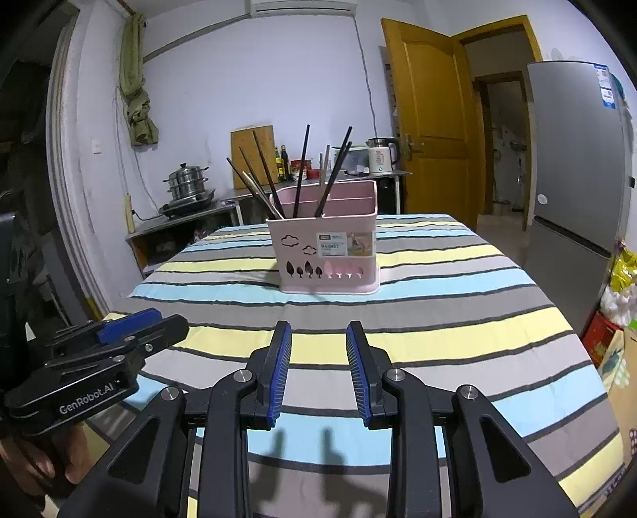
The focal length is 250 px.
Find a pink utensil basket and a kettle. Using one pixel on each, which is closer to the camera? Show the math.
Pink utensil basket: pixel (328, 254), depth ≈ 31.9 cm
Kettle: pixel (381, 162), depth ≈ 138.0 cm
Compare the depths: 31.9 < 138.0
Answer: pink utensil basket
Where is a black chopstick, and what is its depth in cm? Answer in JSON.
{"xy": [275, 197], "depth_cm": 34.2}
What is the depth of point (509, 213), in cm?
277.4
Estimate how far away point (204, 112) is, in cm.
139.1
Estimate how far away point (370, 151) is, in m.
1.390
